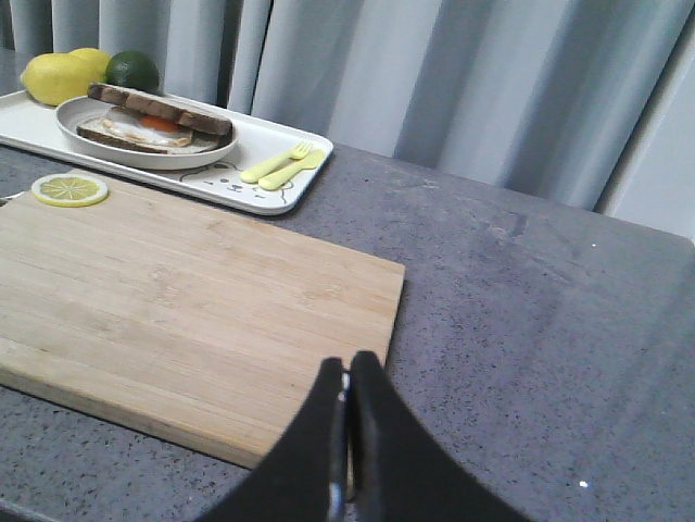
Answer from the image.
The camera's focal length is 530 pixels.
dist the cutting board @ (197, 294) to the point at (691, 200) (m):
0.681
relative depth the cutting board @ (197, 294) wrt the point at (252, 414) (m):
0.082
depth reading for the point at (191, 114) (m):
0.593
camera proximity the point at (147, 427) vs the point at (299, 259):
point at (147, 427)
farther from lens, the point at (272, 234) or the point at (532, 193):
point at (532, 193)
